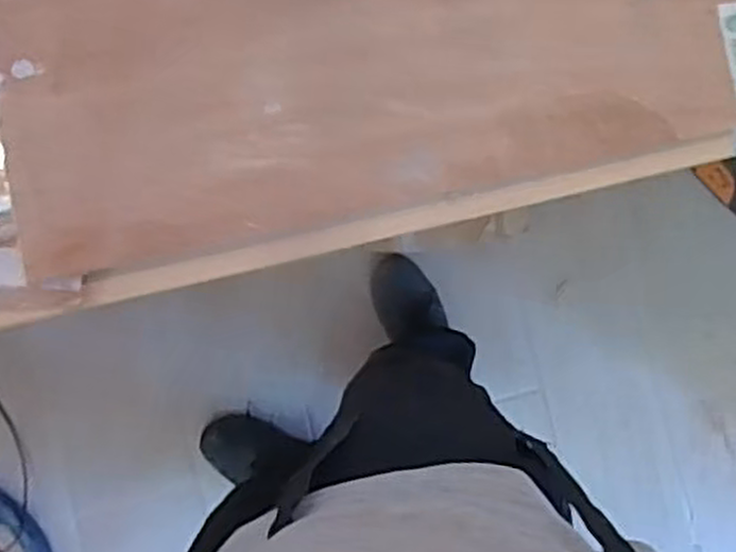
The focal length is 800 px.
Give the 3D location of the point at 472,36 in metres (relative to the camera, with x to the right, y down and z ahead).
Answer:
(0.072, -0.166, 0.536)

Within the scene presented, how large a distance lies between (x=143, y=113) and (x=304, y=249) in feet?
0.452

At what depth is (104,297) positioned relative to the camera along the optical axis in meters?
0.539

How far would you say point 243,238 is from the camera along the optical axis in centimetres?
52.9

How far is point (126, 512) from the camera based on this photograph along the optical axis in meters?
1.360

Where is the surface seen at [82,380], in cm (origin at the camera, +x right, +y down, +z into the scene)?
(-46.4, 16.6, 134.7)

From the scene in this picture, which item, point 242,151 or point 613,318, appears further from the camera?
point 613,318

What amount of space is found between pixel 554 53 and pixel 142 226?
30.3 cm

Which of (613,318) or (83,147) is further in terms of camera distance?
(613,318)

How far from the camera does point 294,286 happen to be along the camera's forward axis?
53.44 inches

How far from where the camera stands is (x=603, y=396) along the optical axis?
4.579 feet

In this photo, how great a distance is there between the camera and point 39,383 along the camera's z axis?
1324mm

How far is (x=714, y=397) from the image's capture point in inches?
54.97

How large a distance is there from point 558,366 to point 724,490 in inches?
14.05

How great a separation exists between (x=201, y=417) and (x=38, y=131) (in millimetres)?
922

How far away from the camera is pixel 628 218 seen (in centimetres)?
137.4

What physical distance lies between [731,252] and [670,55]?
0.964 m

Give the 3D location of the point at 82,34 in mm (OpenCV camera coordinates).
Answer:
(-186, -159, 518)

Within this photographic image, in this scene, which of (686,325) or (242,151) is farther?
(686,325)

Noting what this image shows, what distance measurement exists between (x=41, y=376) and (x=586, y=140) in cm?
106.2

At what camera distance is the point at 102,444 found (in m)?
1.360
